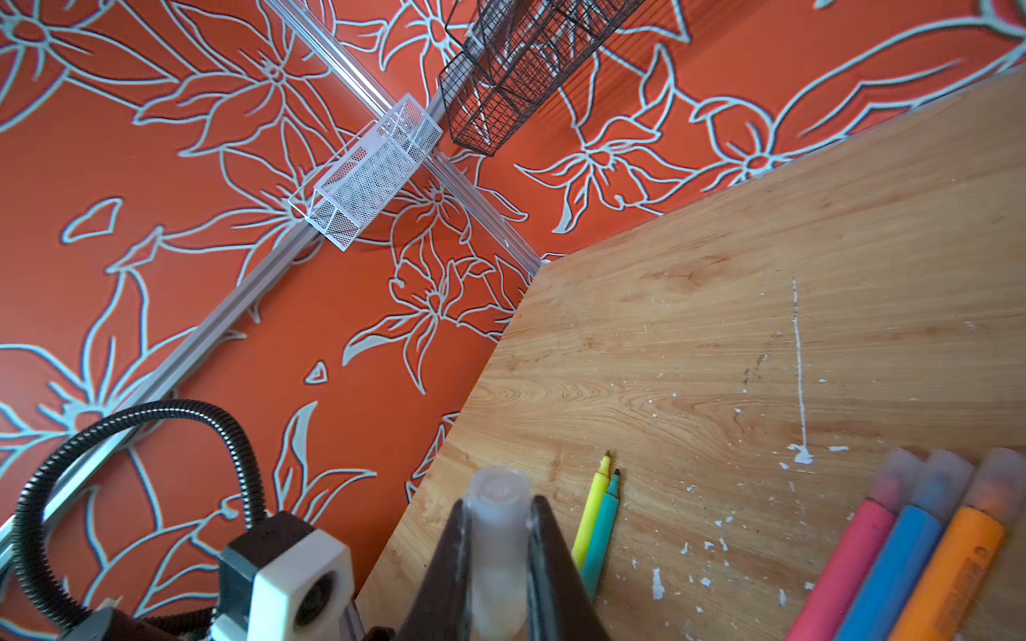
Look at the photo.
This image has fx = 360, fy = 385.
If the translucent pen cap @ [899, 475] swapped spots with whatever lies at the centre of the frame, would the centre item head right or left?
Right.
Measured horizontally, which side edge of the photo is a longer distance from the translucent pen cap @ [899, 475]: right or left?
Left.
